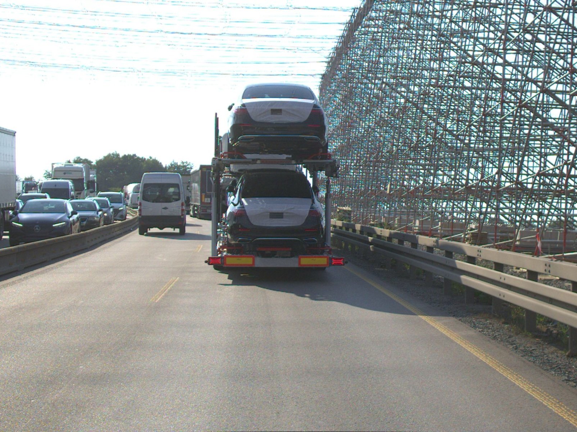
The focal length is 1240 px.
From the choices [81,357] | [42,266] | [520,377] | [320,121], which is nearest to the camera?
[520,377]

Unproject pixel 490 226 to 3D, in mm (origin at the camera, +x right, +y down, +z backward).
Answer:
(7005, 383, -42735)

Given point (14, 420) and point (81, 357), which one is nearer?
point (14, 420)

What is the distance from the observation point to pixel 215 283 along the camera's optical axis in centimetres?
2200

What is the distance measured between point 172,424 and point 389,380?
2.68 metres

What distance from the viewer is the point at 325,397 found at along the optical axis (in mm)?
9634

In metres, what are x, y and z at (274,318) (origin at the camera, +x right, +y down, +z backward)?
(-0.18, 1.31, -15.95)

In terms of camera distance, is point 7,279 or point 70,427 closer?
point 70,427

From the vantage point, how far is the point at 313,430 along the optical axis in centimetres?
809

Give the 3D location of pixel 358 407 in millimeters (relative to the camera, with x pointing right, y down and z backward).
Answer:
(518, 1406, -9122)

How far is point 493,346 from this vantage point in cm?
1293

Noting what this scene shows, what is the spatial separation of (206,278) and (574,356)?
12659mm

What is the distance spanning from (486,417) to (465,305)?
940 centimetres

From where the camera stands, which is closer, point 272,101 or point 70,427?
point 70,427

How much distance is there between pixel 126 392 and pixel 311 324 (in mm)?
5692

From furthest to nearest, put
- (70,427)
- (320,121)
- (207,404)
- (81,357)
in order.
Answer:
(320,121) > (81,357) > (207,404) > (70,427)

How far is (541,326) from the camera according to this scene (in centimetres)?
1418

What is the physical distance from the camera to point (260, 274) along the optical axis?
73.9 ft

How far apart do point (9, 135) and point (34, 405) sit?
118 feet

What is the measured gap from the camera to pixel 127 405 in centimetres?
915

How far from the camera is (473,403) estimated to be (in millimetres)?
9281

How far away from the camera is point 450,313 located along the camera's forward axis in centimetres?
1681

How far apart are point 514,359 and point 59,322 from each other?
602cm
